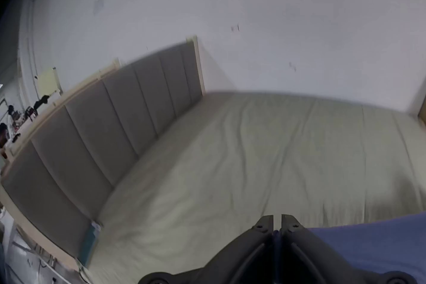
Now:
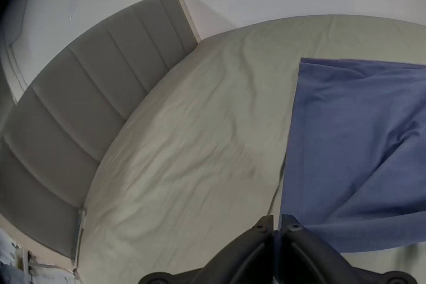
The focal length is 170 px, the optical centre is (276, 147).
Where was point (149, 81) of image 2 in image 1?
[160, 126]
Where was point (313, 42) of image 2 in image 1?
[291, 134]
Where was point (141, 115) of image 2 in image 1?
[154, 159]
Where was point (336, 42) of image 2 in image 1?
[308, 137]
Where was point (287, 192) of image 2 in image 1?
hidden
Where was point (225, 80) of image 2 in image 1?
[225, 157]
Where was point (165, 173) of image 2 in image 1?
[184, 217]
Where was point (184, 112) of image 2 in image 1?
[195, 175]
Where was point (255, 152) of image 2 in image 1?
[243, 218]
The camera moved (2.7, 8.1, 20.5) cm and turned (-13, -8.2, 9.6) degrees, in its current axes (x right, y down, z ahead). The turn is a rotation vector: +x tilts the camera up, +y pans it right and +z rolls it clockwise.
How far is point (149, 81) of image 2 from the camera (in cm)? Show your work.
Match in image 1: (160, 126)
Lens distortion: too large to triangulate
Estimated depth ≈ 50.3 cm
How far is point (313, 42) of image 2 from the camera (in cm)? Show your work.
Match in image 1: (291, 134)
Lens distortion: too large to triangulate
Estimated depth ≈ 40.9 cm
